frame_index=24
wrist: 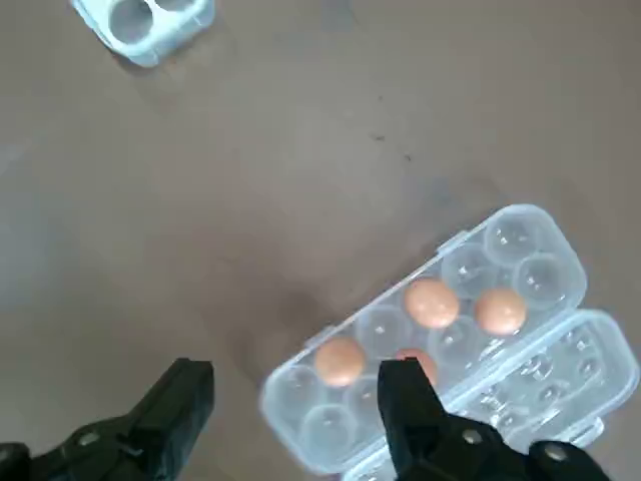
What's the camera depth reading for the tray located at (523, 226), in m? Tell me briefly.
0.350 meters or so.

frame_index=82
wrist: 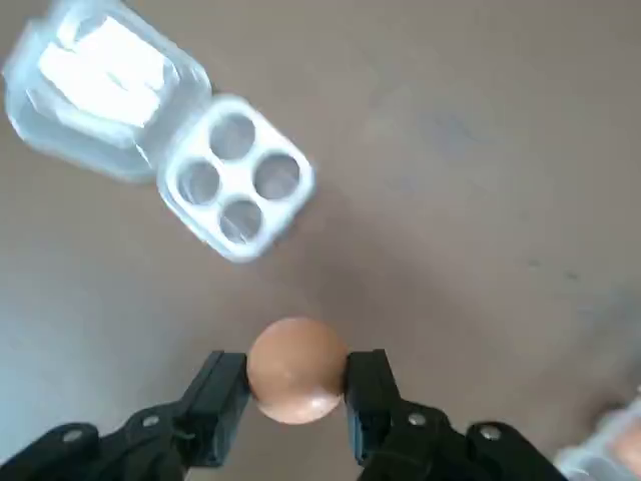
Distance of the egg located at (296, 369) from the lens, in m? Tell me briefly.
0.122 meters.

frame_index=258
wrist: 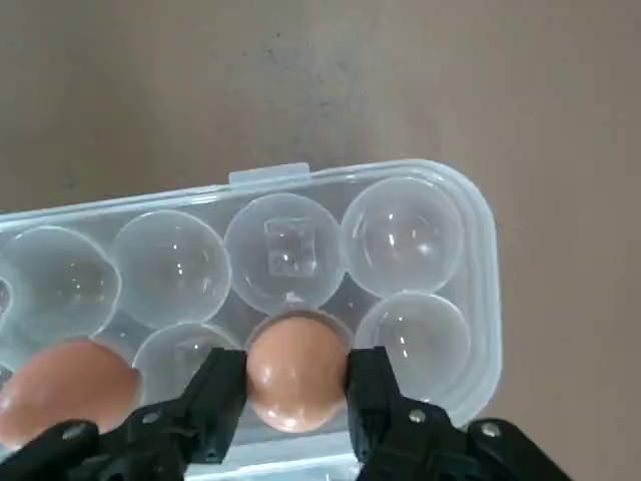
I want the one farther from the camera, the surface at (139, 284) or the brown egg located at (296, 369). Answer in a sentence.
The surface at (139, 284), it's more distant.

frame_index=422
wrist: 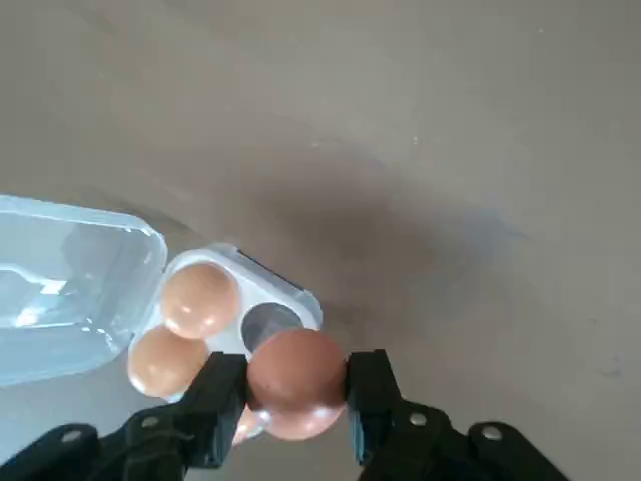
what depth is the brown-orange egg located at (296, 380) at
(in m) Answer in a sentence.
The depth is 0.124 meters.

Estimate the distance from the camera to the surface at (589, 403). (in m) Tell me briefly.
About 0.250 meters.

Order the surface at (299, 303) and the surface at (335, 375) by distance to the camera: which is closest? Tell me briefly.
The surface at (335, 375), I think.

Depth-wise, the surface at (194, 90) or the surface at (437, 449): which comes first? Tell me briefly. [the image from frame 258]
the surface at (437, 449)

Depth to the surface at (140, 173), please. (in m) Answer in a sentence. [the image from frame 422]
That's 0.257 meters.

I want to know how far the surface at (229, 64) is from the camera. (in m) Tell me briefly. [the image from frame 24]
Somewhere near 0.358 meters.

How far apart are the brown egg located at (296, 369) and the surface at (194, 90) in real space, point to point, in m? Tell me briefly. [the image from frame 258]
Roughly 0.130 meters.

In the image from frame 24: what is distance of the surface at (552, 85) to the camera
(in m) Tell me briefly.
Close to 0.363 meters.

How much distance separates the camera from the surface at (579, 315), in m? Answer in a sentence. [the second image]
Its depth is about 0.314 meters.

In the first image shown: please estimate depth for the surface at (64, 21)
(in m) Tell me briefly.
Somewhere near 0.352 meters.

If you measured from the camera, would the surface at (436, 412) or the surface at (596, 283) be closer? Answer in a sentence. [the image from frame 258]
The surface at (436, 412) is closer to the camera.

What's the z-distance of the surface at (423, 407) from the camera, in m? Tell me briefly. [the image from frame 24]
Roughly 0.101 meters.

